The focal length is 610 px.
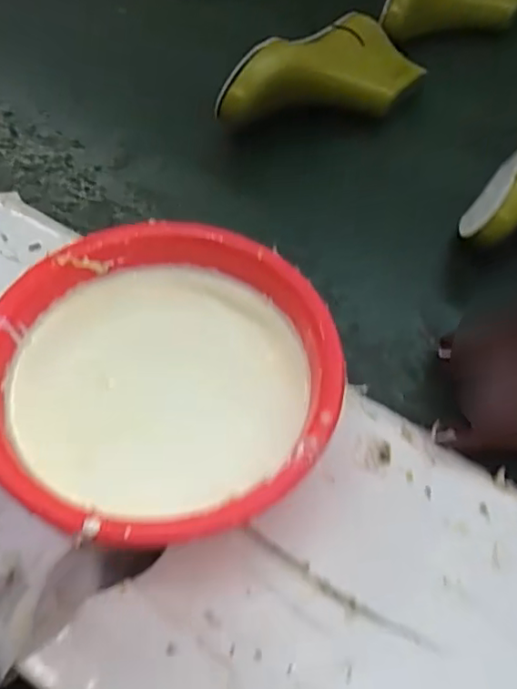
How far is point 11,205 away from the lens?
0.496m

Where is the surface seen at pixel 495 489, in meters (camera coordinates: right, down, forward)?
(0.146, 0.089, 0.369)

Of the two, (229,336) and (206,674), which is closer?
(206,674)

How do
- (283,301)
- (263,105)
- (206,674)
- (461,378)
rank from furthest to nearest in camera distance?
1. (263,105)
2. (461,378)
3. (283,301)
4. (206,674)

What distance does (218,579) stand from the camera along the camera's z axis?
0.331m

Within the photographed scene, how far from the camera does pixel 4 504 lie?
349mm

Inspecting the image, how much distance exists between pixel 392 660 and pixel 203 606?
0.103m

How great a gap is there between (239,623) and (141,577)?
59 mm

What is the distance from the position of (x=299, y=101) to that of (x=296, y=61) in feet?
0.133

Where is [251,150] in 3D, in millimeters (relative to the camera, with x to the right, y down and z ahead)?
(-7, -203, 648)

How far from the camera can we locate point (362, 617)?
0.323 metres

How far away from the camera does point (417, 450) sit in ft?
1.242

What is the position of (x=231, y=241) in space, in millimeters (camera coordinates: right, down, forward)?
(-16, -62, 373)

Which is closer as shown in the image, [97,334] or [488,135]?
[97,334]

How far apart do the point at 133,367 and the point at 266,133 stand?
0.376 meters

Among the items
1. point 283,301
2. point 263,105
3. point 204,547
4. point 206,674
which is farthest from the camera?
point 263,105

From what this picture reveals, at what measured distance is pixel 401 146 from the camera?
25.75 inches

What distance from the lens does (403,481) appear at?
36.8 cm

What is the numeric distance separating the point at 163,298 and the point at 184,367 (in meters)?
0.049

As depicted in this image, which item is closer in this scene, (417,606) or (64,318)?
(417,606)

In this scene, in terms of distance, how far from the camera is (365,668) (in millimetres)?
309

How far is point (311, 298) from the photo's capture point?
14.25 inches

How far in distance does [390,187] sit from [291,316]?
35.3 cm
